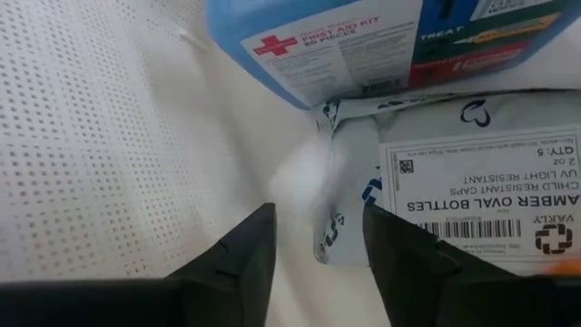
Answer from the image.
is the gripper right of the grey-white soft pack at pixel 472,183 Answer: no
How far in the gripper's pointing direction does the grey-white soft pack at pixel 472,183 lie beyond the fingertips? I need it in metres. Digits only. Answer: 0.048
